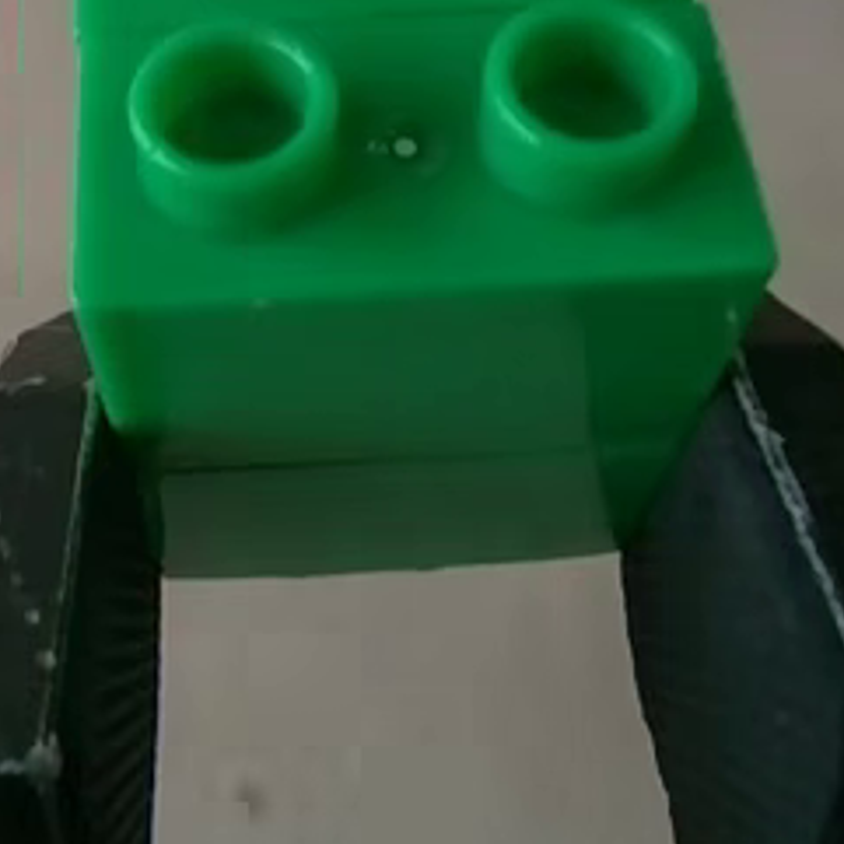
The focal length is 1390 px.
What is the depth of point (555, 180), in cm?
6.7
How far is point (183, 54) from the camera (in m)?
0.07
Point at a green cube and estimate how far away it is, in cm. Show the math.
Location: (425, 204)
Edges: (78, 133), (729, 104)
Span in pixels = √((729 - 78)² + (133 - 104)²) = 652 px
Physical span ≈ 3.4 cm
Distance = focal length · physical span / span in pixels = 1390 · 3.4 / 652 = 7.2 cm
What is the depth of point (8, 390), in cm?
8.1
